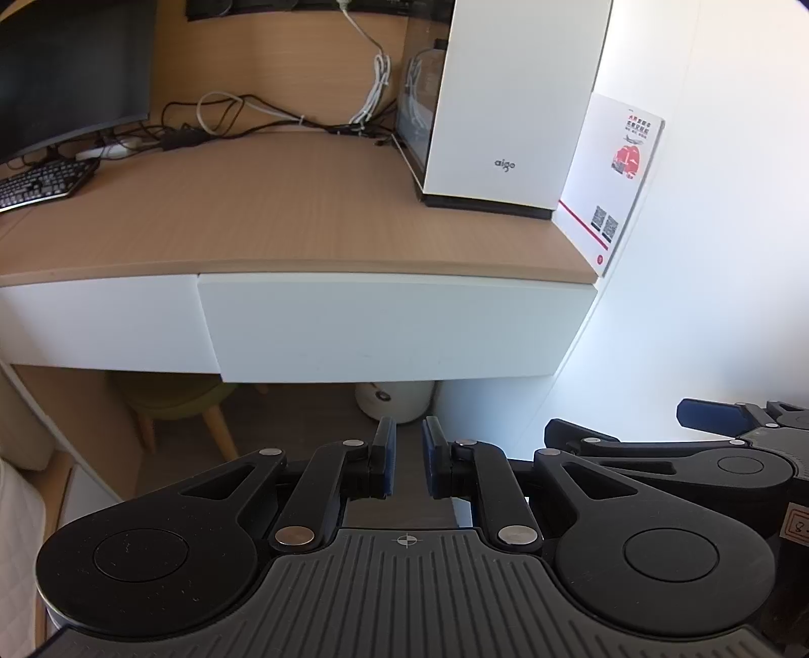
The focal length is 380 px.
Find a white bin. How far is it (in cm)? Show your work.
Pixel: (395, 400)
Edge pixels: (357, 404), (430, 401)
Span in the image = sqrt((430 - 357)**2 + (404 - 401)**2) = 73 px
Physical span ~ 22.6 cm
Distance = focal length * physical span / span in the image = 380 * 22.6 / 73 = 117.6 cm
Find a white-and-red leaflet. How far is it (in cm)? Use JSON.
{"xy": [611, 182], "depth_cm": 38.2}
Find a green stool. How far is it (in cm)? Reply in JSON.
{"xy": [172, 400], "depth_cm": 75.1}
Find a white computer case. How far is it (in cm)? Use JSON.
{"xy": [506, 101], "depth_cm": 39.2}
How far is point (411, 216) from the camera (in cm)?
45.9
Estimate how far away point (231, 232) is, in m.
0.389
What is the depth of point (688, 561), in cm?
4.3
